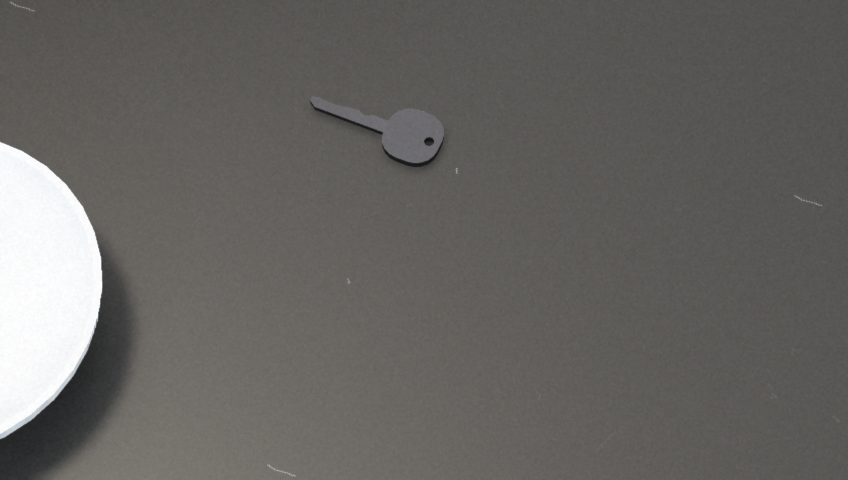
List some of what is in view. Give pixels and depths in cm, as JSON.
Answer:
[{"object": "key", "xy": [395, 131], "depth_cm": 100.1}]

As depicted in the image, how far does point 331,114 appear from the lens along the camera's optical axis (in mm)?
1006

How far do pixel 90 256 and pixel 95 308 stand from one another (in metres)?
0.024

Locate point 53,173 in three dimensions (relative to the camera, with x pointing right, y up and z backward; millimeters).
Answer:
(-142, 26, -956)

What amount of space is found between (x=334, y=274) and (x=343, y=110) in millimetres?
72

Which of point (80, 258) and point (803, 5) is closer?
point (80, 258)

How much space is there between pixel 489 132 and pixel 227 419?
160 millimetres

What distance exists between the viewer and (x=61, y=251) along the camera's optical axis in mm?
965

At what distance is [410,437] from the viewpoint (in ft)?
3.102

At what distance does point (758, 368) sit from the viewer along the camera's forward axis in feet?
3.136

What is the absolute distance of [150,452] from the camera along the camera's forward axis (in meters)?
0.945

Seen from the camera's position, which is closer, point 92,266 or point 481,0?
point 92,266

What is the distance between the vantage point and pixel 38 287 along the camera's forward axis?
96.9 centimetres

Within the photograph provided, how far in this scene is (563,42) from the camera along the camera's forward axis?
3.353 ft

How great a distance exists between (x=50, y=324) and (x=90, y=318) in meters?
0.038

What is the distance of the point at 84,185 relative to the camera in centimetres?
99.6

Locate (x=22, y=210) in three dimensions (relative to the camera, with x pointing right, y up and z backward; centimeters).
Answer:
(-15.7, 1.2, -97.4)
